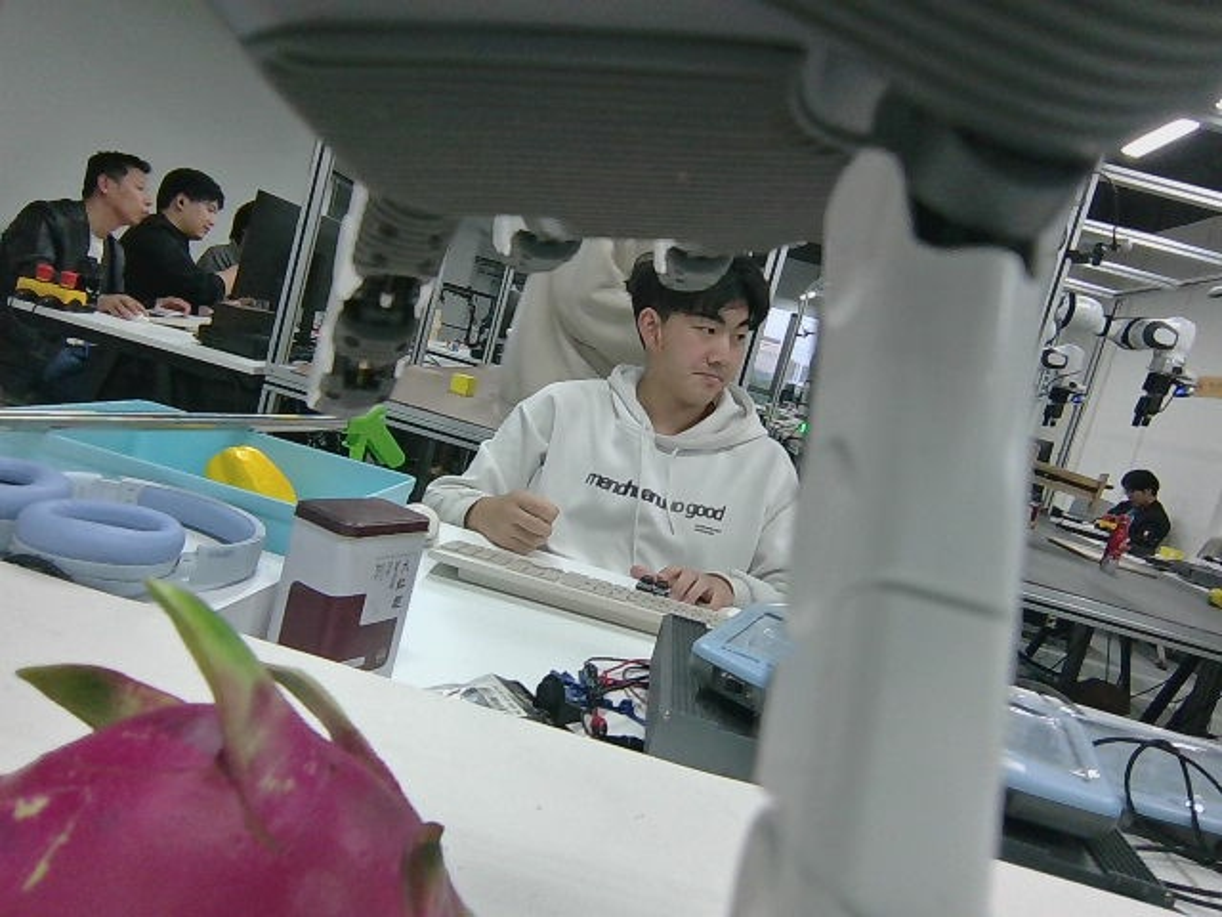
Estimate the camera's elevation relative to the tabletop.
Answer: 0.199 m.
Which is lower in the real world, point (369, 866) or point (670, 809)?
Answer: Point (670, 809).
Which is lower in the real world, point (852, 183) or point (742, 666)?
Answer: Point (742, 666).
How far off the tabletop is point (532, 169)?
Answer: 0.220 m.
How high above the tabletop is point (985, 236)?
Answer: 0.218 m.
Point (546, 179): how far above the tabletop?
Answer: 0.219 m.
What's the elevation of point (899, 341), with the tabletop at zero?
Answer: 0.208 m.
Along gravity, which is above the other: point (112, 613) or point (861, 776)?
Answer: Point (861, 776).
